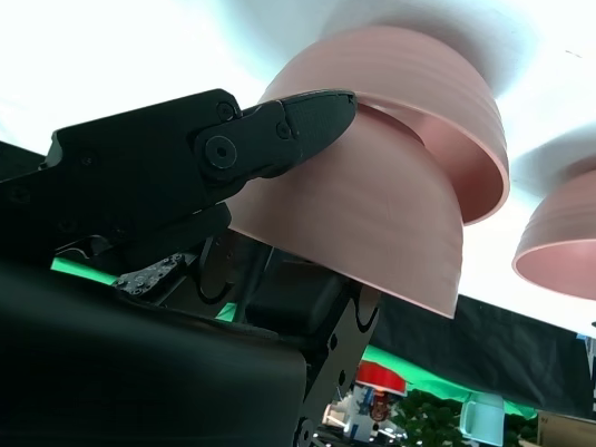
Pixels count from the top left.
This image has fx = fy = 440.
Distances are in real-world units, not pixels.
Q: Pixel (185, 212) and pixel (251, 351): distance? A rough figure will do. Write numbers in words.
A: Three centimetres
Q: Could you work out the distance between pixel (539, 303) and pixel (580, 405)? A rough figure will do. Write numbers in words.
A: Forty-four centimetres
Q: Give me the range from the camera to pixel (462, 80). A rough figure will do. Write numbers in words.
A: Sixteen centimetres
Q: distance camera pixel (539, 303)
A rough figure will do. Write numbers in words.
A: Fifty-one centimetres
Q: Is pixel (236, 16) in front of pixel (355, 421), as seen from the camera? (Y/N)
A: Y
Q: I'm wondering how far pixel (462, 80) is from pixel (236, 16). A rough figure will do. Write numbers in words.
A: Twelve centimetres
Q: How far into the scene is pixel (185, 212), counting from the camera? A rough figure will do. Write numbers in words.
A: Ten centimetres
